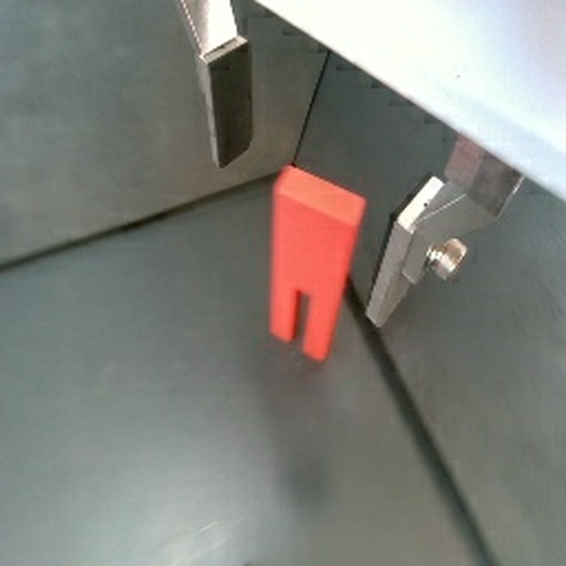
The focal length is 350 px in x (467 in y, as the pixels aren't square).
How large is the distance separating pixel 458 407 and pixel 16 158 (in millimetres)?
320

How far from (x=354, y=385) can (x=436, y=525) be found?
0.241 feet

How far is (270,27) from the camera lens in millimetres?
279

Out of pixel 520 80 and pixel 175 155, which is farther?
pixel 175 155

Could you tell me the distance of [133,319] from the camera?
24.5cm

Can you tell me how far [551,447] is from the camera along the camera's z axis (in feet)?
0.557

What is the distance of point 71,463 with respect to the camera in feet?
0.660

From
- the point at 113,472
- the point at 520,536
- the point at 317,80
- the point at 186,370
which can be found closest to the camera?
the point at 520,536

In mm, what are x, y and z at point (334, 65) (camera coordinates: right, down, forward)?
(50, -142, 296)

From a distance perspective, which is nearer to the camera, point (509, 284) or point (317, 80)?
point (509, 284)

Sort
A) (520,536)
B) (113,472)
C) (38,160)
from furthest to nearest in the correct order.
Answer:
(38,160) → (113,472) → (520,536)

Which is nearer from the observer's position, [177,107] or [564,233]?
[564,233]

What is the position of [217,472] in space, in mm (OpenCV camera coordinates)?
(-34, 82, 202)

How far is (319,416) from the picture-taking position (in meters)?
0.219

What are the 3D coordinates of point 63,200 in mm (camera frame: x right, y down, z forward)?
(-161, -48, 259)

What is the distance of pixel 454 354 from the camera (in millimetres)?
203

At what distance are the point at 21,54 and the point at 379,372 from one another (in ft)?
0.972

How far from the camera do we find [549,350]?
17.6cm

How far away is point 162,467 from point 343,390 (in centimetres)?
11.7

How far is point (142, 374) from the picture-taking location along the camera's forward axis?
22.7 cm

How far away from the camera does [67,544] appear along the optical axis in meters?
0.183

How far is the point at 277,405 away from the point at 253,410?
0.016 metres

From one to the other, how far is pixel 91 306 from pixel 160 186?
0.285 ft
